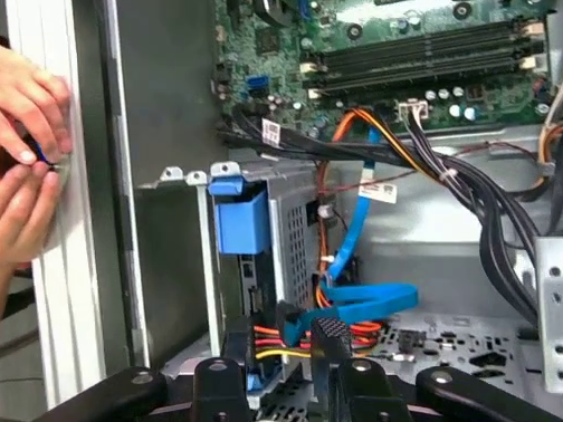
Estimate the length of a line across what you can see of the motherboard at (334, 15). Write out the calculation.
Real size ≈ 24.6 cm
Edge pixels: (217, 15), (545, 15)
Size in the image = 545 − 217 = 328 px
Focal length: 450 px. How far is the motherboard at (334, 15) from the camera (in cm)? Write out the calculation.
Distance = focal length × real size ÷ size in the image = 450 × 24.6 ÷ 328 = 33.8 cm
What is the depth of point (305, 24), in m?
0.35
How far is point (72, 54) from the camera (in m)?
0.49
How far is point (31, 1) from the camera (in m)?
0.52
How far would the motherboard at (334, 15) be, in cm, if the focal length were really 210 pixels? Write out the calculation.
Distance = focal length × real size ÷ size in the image = 210 × 24.6 ÷ 328 = 15.8 cm
